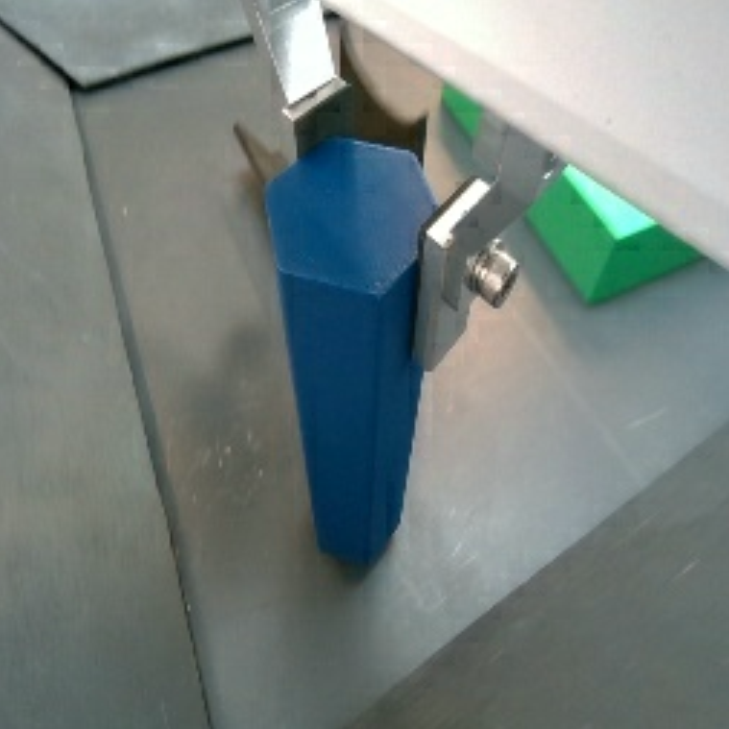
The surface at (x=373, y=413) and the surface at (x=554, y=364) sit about 20 cm from each other.
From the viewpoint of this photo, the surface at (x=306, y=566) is 24 cm away.
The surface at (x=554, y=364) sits 30 cm from the camera.
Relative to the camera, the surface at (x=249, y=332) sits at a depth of 31 cm.
